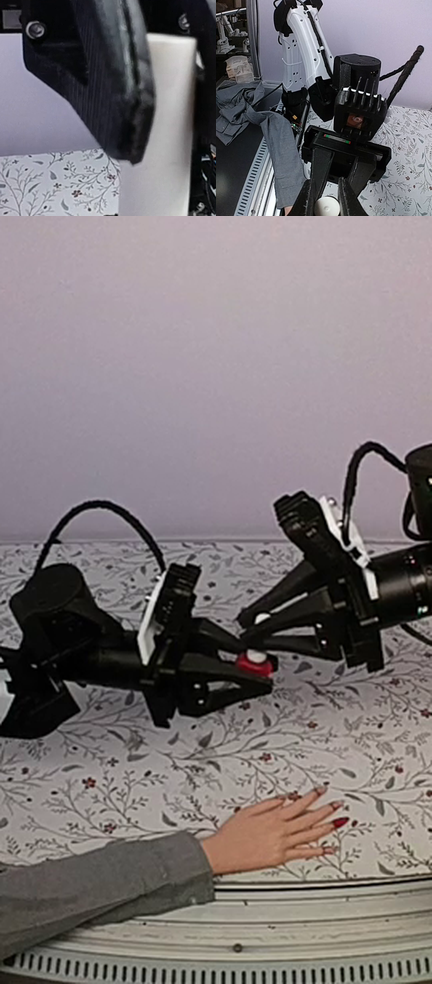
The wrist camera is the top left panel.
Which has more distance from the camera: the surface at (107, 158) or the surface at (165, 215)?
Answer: the surface at (107, 158)
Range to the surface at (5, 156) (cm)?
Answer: 67.6 cm
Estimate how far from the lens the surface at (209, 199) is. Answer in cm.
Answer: 49.1 cm
